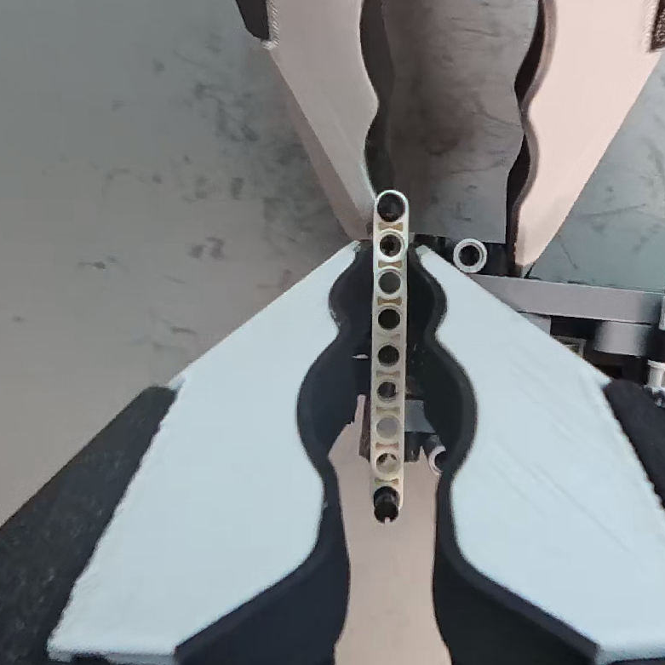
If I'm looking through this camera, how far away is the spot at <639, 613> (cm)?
6.4 cm
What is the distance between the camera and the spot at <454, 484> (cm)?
7.9 cm
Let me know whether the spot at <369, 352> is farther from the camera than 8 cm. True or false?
true
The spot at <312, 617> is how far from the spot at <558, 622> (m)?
0.025 m
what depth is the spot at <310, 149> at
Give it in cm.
15.4 cm
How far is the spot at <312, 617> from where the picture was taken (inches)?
2.8 in
